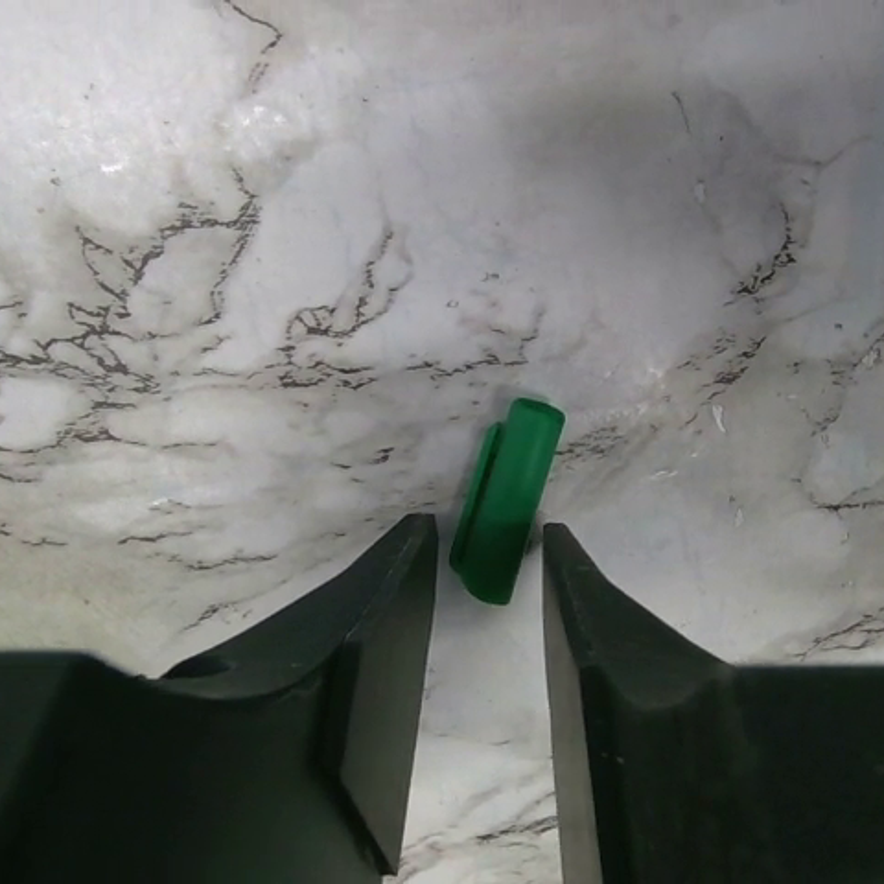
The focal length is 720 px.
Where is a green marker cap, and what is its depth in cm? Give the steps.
Pixel: (511, 483)
Endpoints: (475, 595), (532, 399)
Span in the image = √((532 - 475)² + (595 - 399)²) = 204 px
True span ≈ 4.4 cm
Depth = focal length · true span / span in the image = 720 · 4.4 / 204 = 15.5 cm
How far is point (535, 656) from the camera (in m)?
0.17
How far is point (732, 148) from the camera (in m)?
0.14
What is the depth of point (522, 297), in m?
0.14
